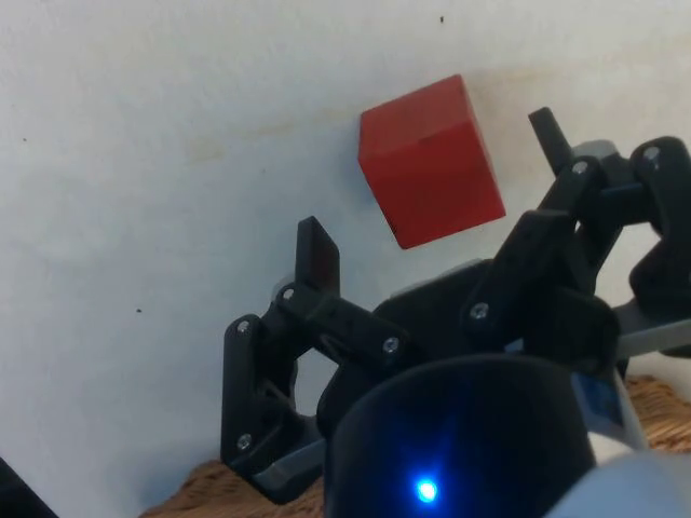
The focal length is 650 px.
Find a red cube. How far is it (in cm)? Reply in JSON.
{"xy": [425, 166], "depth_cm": 26.3}
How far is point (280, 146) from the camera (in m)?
0.316
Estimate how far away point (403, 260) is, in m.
0.353
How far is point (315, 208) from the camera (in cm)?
33.6
